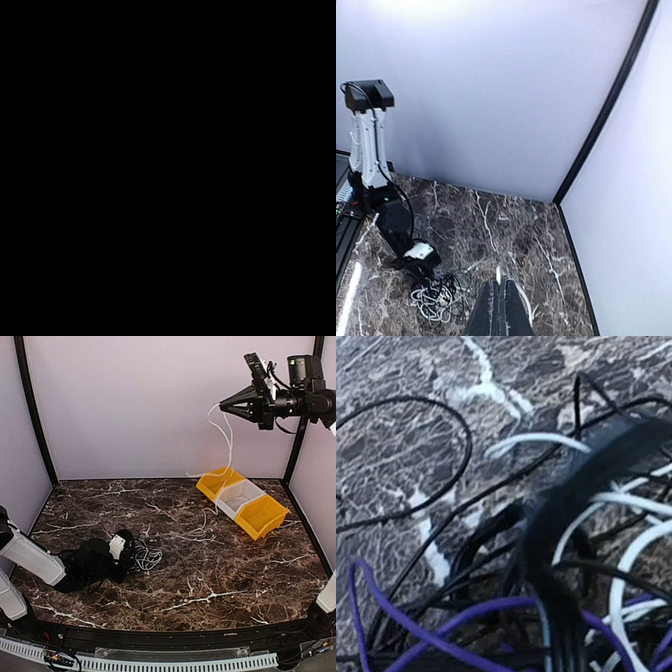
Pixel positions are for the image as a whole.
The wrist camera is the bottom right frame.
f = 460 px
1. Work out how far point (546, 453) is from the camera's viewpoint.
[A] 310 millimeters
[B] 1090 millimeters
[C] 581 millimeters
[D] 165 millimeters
[D]
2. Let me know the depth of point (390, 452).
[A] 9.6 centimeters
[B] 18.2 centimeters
[B]
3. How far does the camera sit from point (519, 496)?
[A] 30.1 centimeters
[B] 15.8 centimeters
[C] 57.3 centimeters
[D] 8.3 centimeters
[B]
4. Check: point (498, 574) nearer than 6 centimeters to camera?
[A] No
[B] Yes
[A]
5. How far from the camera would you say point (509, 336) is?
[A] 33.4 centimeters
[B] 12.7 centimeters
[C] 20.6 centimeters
[C]
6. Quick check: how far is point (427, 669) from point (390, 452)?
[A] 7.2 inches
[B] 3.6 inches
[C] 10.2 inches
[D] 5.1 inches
[B]
